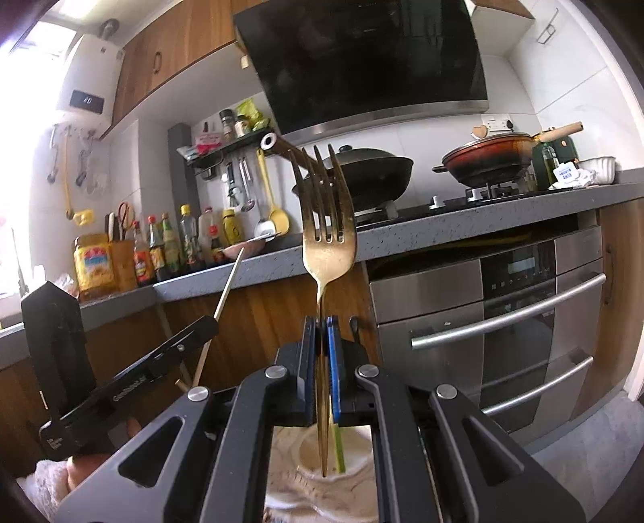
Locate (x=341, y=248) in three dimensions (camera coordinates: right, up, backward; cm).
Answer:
(1.3, 0.9, -14.2)

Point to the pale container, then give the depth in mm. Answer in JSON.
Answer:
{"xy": [307, 450], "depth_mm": 189}

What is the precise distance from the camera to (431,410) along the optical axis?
6.4 cm

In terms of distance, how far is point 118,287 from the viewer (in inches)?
27.88

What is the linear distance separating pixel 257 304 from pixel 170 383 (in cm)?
32.5

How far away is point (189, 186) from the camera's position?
101.0 centimetres

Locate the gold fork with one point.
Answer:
(327, 225)

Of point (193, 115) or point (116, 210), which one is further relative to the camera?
point (193, 115)

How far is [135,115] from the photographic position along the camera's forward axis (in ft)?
2.419

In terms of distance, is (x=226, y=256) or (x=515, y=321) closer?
(x=515, y=321)

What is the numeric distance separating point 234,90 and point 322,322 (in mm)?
1115

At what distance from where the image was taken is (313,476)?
0.147 meters

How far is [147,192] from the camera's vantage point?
0.842 meters

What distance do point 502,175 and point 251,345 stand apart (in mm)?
769

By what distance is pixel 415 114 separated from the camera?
0.807m

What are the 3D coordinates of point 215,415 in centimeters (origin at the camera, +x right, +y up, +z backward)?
(-3.4, -4.9, -6.4)

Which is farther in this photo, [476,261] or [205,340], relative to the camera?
[476,261]

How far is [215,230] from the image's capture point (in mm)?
922

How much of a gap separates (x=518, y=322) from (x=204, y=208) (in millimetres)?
1240
